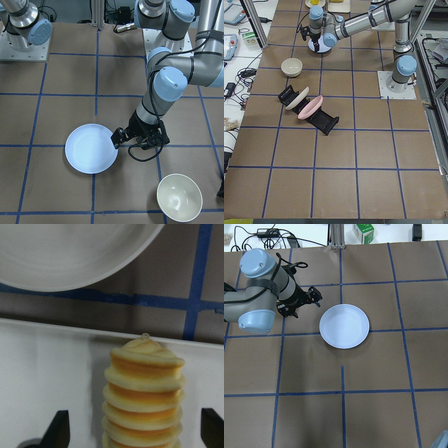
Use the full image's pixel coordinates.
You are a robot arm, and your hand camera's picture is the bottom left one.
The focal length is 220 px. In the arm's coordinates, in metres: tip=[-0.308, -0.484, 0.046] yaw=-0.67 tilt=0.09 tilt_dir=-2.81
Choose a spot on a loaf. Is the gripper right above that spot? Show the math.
Loaf: at (144, 392)
Where the gripper would land: (134, 415)
Gap right in the picture: about 0.008 m
Gap up in the picture: about 0.019 m
Picture right, in the arm's axes = (cos(yaw), sin(yaw)) = (cos(-0.67), sin(-0.67)) = (0.784, -0.621)
Picture up, in the arm's axes = (-sin(yaw), cos(yaw)) = (0.621, 0.784)
Move = gap right * picture right + gap up * picture up = 0.008 * (0.784, -0.621) + 0.019 * (0.621, 0.784) = (0.018, 0.010) m
Goal = tip + move = (-0.308, -0.484) + (0.018, 0.010) = (-0.290, -0.474) m
Length of the move = sqrt(0.018^2 + 0.010^2) = 0.021 m
Lined up (within 0.02 m)? 0.021 >= 0.02, so no
